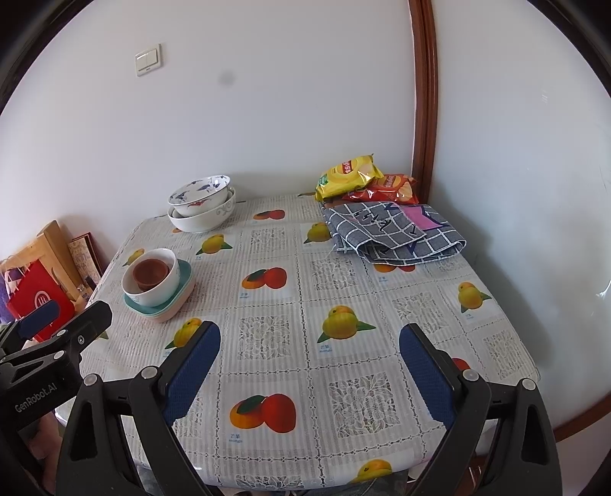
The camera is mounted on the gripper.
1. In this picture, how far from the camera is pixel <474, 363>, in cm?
25.9 cm
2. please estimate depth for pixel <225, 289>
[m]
0.412 m
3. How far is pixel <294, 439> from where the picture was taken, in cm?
21.8 cm
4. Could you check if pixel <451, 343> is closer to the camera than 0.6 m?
yes
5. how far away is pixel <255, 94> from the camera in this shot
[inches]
20.7 in
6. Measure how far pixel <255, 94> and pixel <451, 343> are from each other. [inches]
28.8 in
